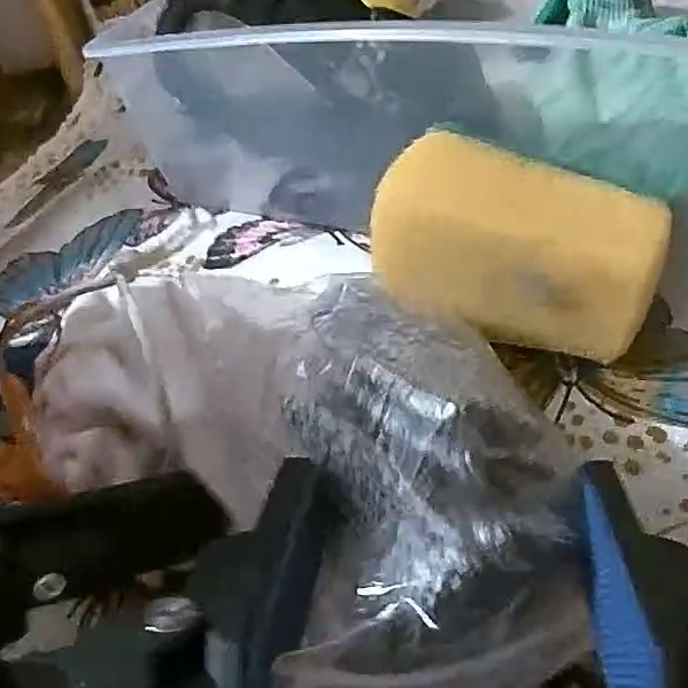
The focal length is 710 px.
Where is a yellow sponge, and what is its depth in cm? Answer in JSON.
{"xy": [509, 245], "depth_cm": 14.6}
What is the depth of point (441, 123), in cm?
16.7
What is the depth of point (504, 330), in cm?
15.8
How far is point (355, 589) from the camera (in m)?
0.102
